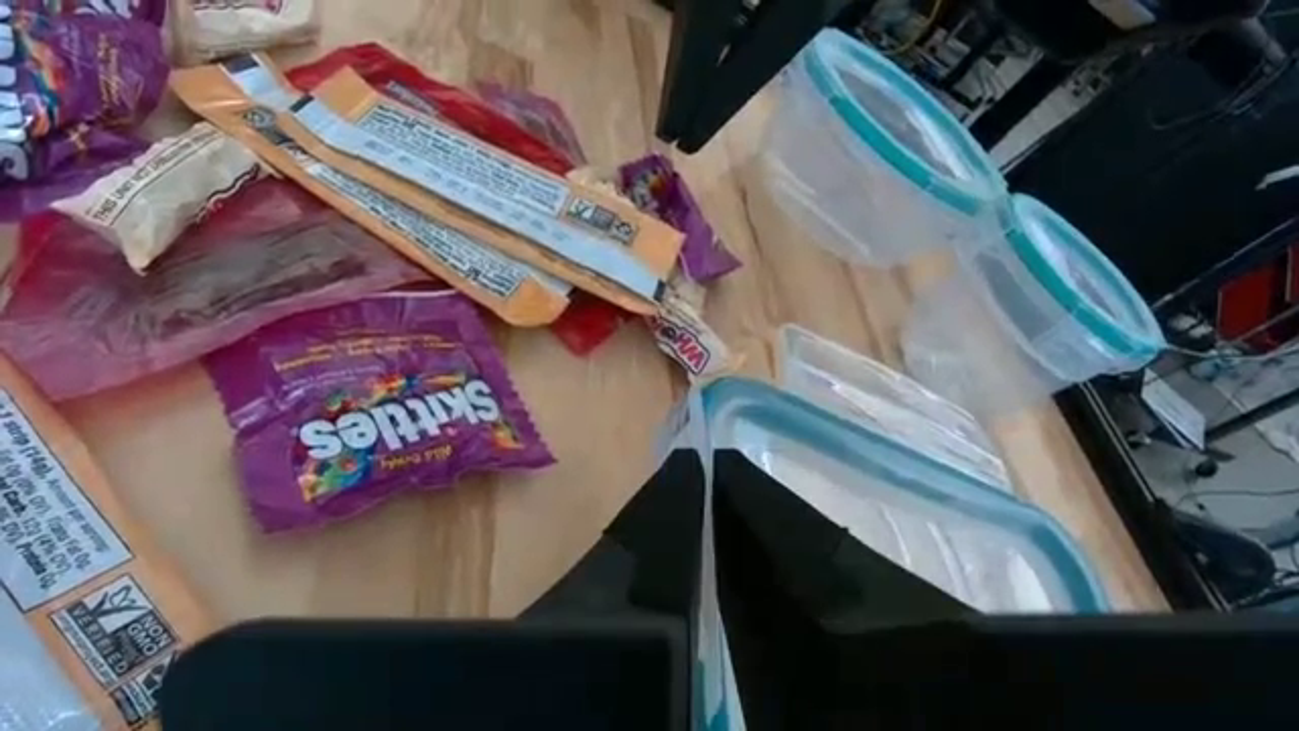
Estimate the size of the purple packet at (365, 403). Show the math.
Real span ≈ 7.8 cm
Opposite edges: (235, 438), (504, 368)
Span in pixels = √((504 - 235)² + (438 - 368)²) = 278 px
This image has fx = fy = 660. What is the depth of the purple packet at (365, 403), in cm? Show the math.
Distance = focal length · real span / span in pixels = 660 · 7.8 / 278 = 18.5 cm
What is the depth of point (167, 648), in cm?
13.4
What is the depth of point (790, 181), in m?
0.41
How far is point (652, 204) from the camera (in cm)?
30.7
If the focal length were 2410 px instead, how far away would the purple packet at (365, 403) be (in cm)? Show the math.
Distance = focal length · real span / span in pixels = 2410 · 7.8 / 278 = 67.6 cm
